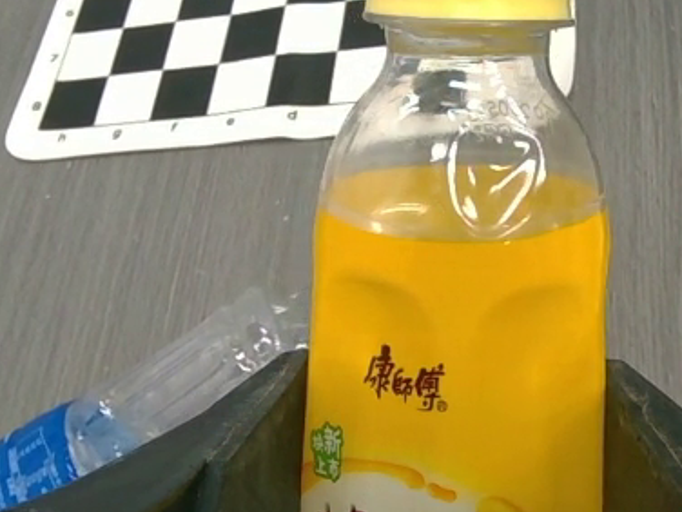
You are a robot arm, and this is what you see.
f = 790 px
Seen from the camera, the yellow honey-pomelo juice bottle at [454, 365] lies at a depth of 11.1 centimeters.
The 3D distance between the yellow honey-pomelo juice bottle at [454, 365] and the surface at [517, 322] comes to 1.1 centimeters.
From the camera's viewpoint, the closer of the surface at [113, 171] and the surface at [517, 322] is the surface at [517, 322].
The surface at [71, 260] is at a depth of 45.1 centimeters.
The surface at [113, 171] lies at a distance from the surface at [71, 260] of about 5.6 centimeters.
